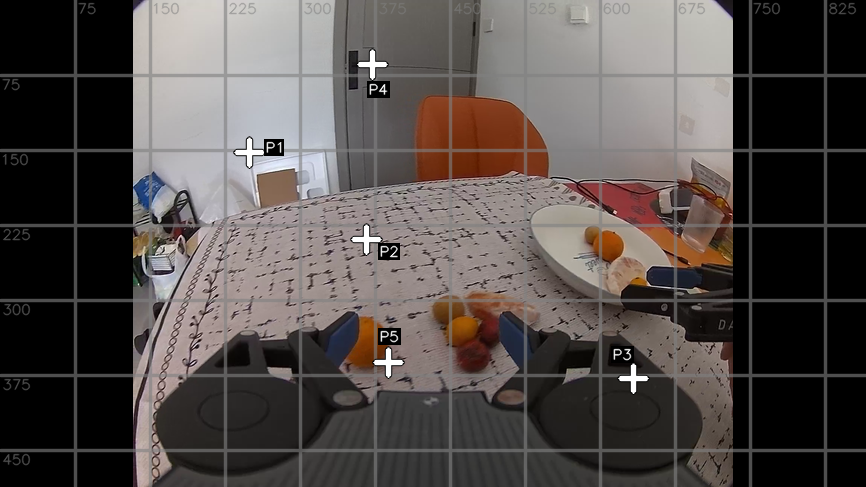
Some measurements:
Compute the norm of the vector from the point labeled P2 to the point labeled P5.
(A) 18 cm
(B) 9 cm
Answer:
A
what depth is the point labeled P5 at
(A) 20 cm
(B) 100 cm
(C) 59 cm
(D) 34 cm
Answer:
A
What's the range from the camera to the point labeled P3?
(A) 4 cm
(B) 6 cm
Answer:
B
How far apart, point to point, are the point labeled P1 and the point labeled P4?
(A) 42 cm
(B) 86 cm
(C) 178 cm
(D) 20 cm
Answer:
B
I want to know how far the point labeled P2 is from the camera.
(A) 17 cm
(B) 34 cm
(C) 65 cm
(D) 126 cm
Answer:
B
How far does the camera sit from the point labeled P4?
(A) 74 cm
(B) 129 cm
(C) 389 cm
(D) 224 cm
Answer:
B
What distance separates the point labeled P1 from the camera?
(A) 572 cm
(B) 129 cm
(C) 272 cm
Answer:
B
